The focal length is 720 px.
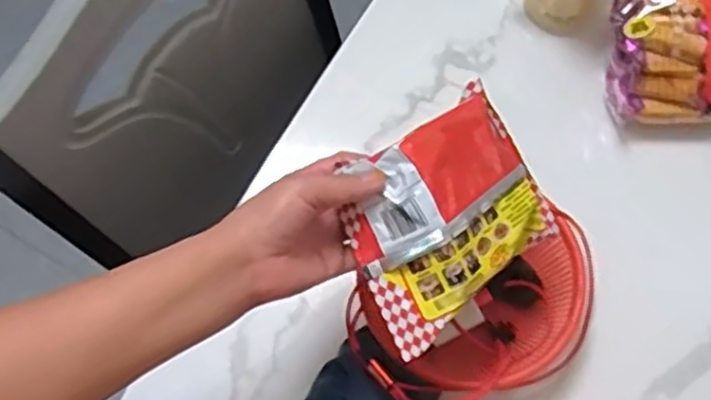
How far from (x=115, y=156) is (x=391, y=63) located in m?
0.280

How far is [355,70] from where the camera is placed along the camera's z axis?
2.356 feet

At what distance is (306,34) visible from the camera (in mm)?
829

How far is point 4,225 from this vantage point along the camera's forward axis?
1.583m

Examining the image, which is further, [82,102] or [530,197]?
[82,102]

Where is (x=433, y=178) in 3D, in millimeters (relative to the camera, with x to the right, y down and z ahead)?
(51, -14, 468)

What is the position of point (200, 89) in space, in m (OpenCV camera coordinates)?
(-0.156, -0.111, 0.729)

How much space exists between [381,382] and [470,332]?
103 millimetres

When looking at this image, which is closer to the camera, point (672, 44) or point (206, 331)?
point (206, 331)

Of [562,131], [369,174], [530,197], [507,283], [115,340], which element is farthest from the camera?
[562,131]

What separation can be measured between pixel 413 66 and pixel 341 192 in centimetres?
30.6

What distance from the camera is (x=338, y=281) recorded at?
0.640 metres

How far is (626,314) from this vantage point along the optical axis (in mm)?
637

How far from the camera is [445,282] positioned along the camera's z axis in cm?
47.2

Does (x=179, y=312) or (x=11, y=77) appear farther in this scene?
(x=11, y=77)

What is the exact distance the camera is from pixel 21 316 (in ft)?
1.263

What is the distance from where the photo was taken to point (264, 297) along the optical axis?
44.0cm

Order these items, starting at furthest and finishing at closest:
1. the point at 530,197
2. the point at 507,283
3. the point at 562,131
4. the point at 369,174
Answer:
the point at 562,131
the point at 507,283
the point at 530,197
the point at 369,174

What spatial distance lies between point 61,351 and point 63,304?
0.025 metres

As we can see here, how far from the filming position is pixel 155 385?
2.028 ft

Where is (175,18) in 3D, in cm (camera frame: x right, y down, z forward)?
(-16.3, -16.5, 65.7)

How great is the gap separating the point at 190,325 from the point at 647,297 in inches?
16.51

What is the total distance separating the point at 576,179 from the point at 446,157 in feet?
0.870
